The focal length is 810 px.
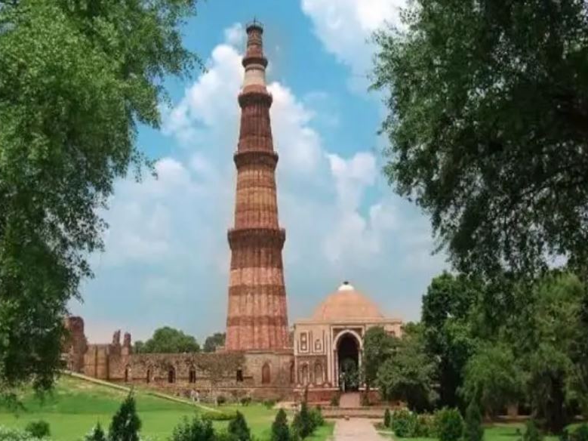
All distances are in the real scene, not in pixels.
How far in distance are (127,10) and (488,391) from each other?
19902 mm

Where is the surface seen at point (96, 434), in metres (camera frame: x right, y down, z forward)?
(-3.38, 3.66, 13.82)

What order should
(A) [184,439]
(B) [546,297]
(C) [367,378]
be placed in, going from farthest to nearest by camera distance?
(C) [367,378] → (B) [546,297] → (A) [184,439]

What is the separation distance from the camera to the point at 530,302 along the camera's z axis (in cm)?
1116

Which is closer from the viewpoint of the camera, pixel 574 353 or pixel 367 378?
pixel 574 353

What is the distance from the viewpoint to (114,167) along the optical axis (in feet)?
31.9

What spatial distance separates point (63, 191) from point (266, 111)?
43.5m

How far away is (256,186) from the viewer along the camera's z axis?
5084 centimetres

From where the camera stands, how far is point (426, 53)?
8.70 meters

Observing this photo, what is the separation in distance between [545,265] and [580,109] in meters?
2.56

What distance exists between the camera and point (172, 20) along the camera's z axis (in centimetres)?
1031

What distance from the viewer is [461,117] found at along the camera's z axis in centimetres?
881

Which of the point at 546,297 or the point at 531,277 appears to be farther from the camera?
the point at 546,297

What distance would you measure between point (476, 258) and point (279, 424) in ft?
30.0

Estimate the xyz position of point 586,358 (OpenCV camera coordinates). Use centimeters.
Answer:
(776, 365, 2141)

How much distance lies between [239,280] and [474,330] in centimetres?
2218

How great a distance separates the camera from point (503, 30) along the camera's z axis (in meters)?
7.94

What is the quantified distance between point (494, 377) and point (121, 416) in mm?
14808

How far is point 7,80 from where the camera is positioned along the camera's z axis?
8271 millimetres

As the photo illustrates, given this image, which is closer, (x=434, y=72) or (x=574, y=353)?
(x=434, y=72)

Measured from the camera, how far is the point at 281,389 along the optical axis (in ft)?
152

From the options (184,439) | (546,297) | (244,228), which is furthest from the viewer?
(244,228)

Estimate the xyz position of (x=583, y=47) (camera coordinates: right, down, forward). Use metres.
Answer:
(2.75, -1.63, 7.65)
